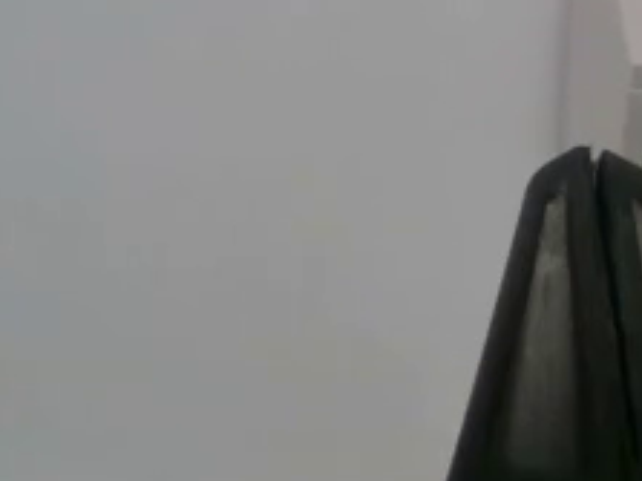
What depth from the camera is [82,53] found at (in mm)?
707

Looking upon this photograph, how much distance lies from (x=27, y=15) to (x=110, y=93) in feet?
0.25

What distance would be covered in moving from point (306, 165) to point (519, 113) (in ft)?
0.56

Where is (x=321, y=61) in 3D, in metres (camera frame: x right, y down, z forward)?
(0.002, -0.128, 0.682)

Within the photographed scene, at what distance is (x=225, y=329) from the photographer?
86.6 cm

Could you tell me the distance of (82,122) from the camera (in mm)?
746

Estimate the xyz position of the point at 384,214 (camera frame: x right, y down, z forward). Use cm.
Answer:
(5.3, -2.0, 75.9)

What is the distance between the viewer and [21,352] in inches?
36.08

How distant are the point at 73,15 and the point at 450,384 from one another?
44.6cm

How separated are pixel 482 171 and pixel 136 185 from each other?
272 millimetres

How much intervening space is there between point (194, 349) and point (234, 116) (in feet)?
0.84

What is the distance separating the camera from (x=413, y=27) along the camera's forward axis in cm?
65.4

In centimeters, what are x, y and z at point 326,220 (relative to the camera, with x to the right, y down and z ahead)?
(0.7, -1.6, 77.0)

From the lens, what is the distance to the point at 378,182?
29.12 inches

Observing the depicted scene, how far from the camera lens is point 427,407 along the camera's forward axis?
0.90 m

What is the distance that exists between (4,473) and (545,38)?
726 millimetres

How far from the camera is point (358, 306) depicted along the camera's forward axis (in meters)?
0.83

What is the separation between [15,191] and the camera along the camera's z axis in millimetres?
797
